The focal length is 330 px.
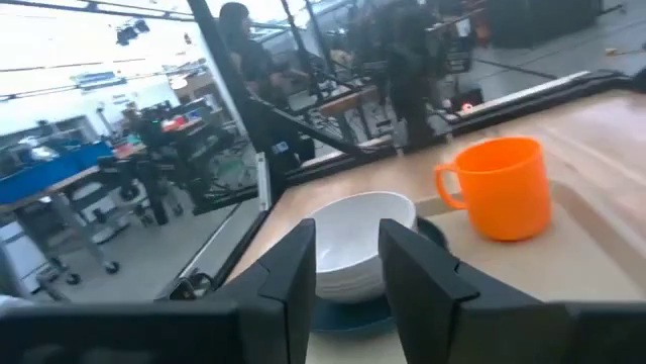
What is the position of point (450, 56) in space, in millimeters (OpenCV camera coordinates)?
(216, -213, 547)

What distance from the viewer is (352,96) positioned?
2.04m

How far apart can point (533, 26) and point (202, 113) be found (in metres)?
4.77

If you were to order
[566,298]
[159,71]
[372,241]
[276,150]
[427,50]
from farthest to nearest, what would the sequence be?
[159,71] > [276,150] > [427,50] > [372,241] > [566,298]

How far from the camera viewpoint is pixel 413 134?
0.72 m

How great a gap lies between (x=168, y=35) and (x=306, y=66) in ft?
9.81

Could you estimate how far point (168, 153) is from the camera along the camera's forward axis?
330.5cm

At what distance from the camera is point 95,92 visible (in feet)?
12.43

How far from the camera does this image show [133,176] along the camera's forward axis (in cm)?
325.3

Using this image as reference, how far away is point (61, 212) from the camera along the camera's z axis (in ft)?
9.69

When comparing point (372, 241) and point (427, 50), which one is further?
point (427, 50)

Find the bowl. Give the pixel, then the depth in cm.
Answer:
(353, 243), 40.1 cm

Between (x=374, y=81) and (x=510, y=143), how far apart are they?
281 mm

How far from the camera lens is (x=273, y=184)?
82.6cm

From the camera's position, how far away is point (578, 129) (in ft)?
1.71

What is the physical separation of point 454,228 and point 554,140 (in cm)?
27.0

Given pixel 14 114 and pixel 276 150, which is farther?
pixel 14 114

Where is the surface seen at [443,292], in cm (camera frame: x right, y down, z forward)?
(2.5, 2.2, 6.6)
